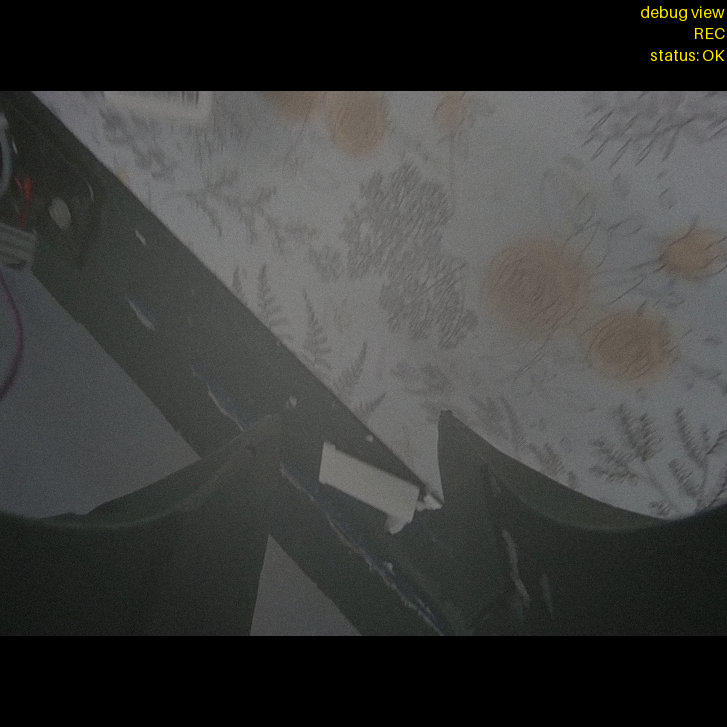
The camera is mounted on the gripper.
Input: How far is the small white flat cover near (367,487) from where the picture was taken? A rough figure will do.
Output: 0.25 meters
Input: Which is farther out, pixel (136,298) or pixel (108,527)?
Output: pixel (136,298)
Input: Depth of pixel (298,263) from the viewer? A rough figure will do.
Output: 0.23 meters
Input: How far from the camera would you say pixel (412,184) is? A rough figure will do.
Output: 0.19 meters
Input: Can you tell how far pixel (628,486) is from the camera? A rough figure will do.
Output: 0.18 meters
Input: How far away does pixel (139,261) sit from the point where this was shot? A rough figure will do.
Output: 0.29 meters
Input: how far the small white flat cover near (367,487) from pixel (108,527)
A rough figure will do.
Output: 0.21 meters
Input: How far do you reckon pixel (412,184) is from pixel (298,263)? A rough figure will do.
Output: 0.07 meters
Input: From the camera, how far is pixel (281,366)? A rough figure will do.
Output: 0.26 meters
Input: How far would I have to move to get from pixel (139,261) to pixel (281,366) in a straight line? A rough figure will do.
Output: 0.13 meters
